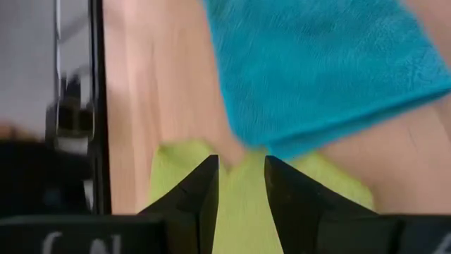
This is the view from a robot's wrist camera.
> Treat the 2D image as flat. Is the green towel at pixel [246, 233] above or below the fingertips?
Below
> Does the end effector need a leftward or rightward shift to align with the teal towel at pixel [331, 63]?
Right
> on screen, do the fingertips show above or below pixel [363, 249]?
Above
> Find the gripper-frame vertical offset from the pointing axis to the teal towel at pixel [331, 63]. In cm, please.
4 cm up
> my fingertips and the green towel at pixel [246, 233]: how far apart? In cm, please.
About 10 cm
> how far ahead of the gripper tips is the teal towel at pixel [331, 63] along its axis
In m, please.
About 0.09 m
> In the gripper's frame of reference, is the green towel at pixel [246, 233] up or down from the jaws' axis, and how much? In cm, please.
9 cm down
